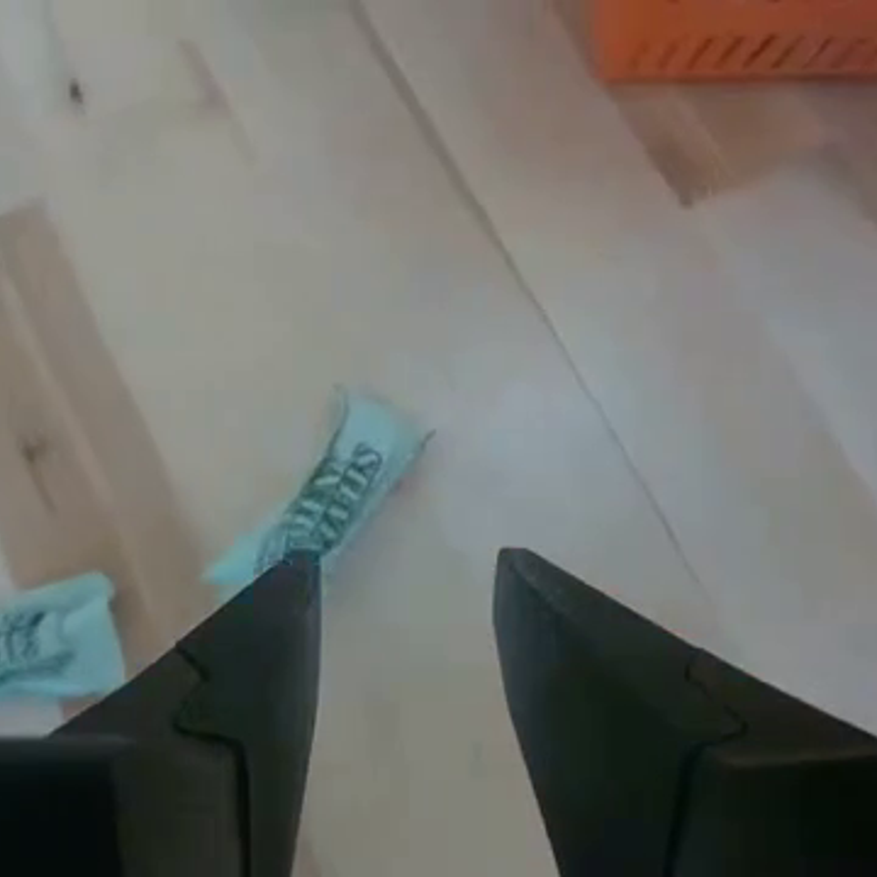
range to the orange bin at (x=658, y=37):
17.8 cm.
alignment offset from the gripper axis to the orange bin at (x=658, y=37):
Right 6.3 cm / up 8.0 cm.
